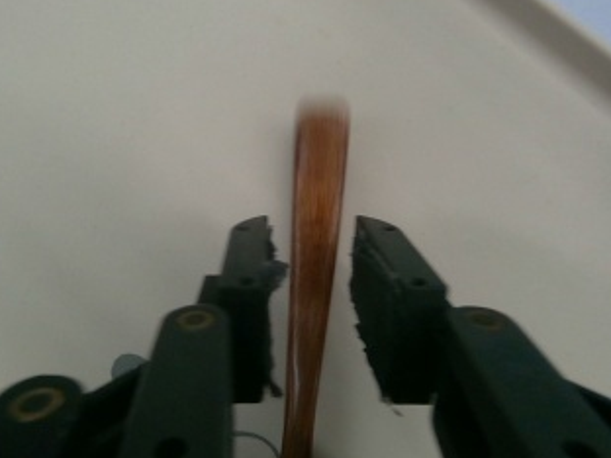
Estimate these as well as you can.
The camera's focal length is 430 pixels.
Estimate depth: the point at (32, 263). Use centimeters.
15.1

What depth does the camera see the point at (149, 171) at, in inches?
6.0

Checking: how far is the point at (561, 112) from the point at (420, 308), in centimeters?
10.7

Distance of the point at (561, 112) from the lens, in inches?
5.7

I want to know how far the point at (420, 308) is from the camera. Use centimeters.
7.4

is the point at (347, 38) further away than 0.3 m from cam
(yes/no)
No.

